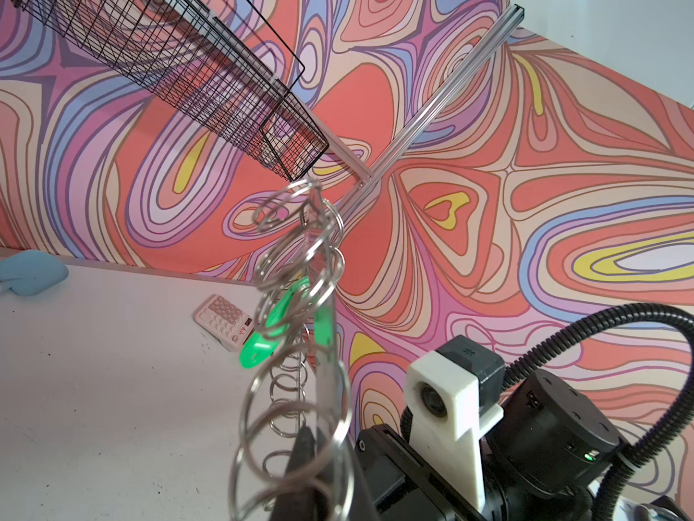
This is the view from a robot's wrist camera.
What is the distance between the camera and the surface at 134,295? Roughly is fine.
=> 59 centimeters.
is the surface at 22,434 nearer to camera compared to the surface at 514,310
Reply YES or NO.
=> YES.
need distance the surface at 514,310 to the surface at 29,378
Roughly is fine.
=> 86 centimeters.
i need the depth for the surface at 188,293
Roughly is fine.
=> 71 centimeters.
Which would the camera see as farther away: the surface at 299,79 or the surface at 480,219?
=> The surface at 480,219.
If I'm looking through this camera, how far away is the surface at 29,378? Roughly is fine.
=> 38 centimeters.
